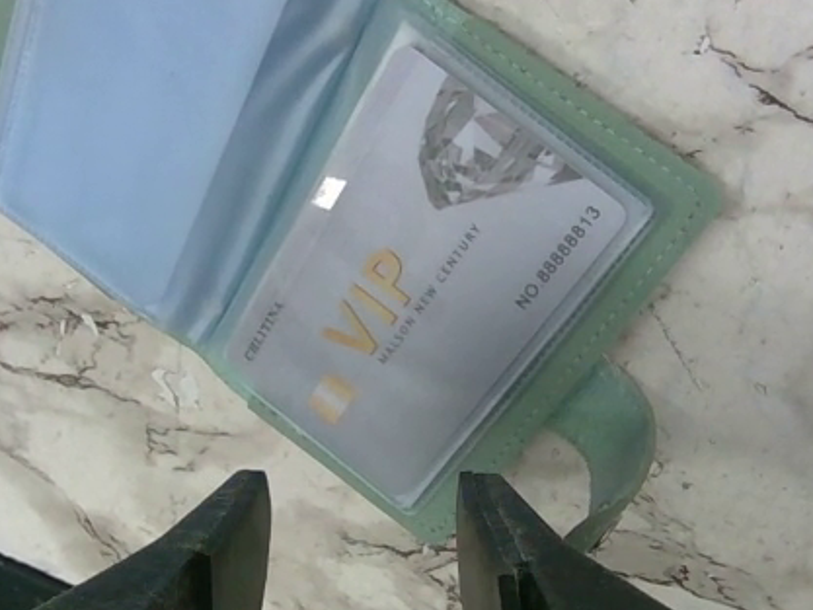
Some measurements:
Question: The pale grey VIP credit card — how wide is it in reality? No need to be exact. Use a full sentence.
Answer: The breadth of the pale grey VIP credit card is about 6 cm.

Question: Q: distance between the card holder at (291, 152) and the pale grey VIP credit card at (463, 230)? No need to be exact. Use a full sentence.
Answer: As the crow flies, the card holder at (291, 152) to the pale grey VIP credit card at (463, 230) is 4 cm.

